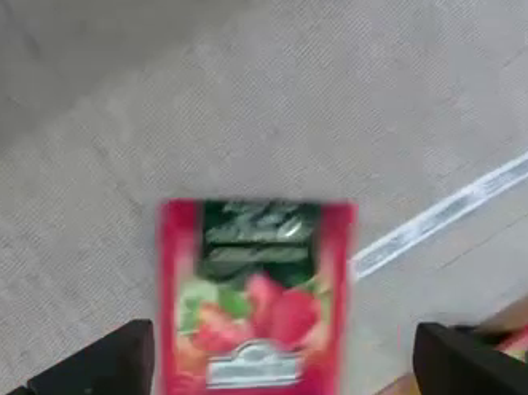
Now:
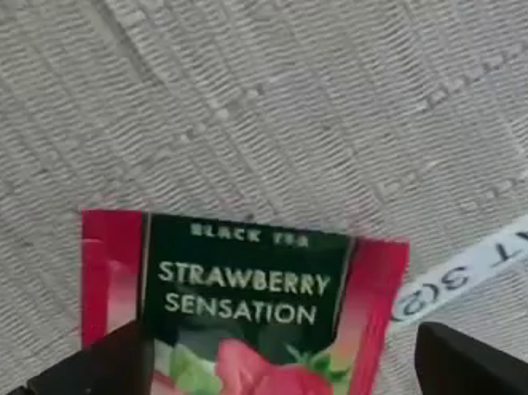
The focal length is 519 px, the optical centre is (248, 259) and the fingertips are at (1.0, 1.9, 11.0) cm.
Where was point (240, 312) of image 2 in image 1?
[258, 257]
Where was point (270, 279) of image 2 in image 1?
[276, 234]
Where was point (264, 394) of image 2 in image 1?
[278, 311]
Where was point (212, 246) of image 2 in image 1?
[239, 216]
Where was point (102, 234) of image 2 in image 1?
[173, 215]
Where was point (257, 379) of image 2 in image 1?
[273, 301]
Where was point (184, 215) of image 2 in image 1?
[223, 199]
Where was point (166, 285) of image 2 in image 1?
[213, 243]
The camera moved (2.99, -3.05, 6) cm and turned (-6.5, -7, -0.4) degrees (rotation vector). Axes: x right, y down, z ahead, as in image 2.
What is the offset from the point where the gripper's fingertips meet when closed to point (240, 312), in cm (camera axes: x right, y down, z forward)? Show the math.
Match in image 1: (258, 257)
Lens distortion: small
With the camera's turn undone = (258, 257) rotated by (6.5, 7, 0.4) degrees = (322, 198)
Shift in y = 198 - 312 = -114 px
Pixels from centre = 198 - 259 = -61 px
Depth = (focal length * move down - pixels from centre * move ahead) / shift = (519 * (-3.05) - (-61) * 6) / (-114) = (-1582.95 - (-366)) / (-114) = -1216.95 / (-114) = 10.7 cm
Right of the camera = (x - centre x) * depth / focal length = (240 - 248) * 10.7 / 519 = -0.2 cm
Down from the camera = (y - centre y) * depth / focal length = (312 - 259) * 10.7 / 519 = 1.1 cm
Offset = (right, down, depth) - fingertips = (-0.2, 1.1, 10.7) - (1.0, 1.9, 11.0) = (-1.2, -0.8, -0.3) cm
If I closed now, would that point be between the fingertips? yes
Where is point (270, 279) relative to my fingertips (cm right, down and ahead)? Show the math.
Match in image 1: (276, 234)
Lens distortion: small
With the camera's turn undone = (276, 234) rotated by (6.5, 7, 0.4) degrees = (342, 174)
Shift in y = 174 - 279 = -105 px
Pixels from centre = 174 - 259 = -85 px
Depth = (focal length * move down - pixels from centre * move ahead) / shift = (519 * (-3.05) - (-85) * 6) / (-105) = (-1582.95 - (-510)) / (-105) = -1072.95 / (-105) = 10.2 cm
Right of the camera = (x - centre x) * depth / focal length = (270 - 248) * 10.2 / 519 = 0.4 cm
Down from the camera = (y - centre y) * depth / focal length = (279 - 259) * 10.2 / 519 = 0.4 cm
Offset = (right, down, depth) - fingertips = (0.4, 0.4, 10.2) - (1.0, 1.9, 11.0) = (-0.6, -1.5, -0.8) cm
If I closed now, would that point be between the fingertips? maybe
